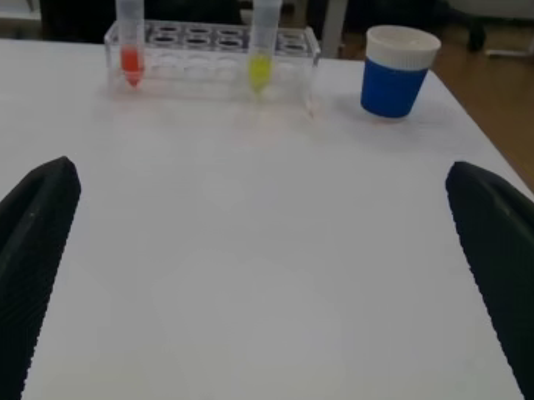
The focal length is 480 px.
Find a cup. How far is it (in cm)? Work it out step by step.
Position in the image: (402, 49)
Edges: (397, 116), (404, 27)
Span in the image = sqrt((404 - 397)^2 + (116 - 27)^2) = 89 px
Real span ≈ 10.0 cm
Distance from the camera = focal length * real span / span in the image = 480 * 10.0 / 89 = 53.9 cm
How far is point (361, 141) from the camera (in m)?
0.516
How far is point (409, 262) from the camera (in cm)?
37.5
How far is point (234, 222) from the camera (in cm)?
40.0
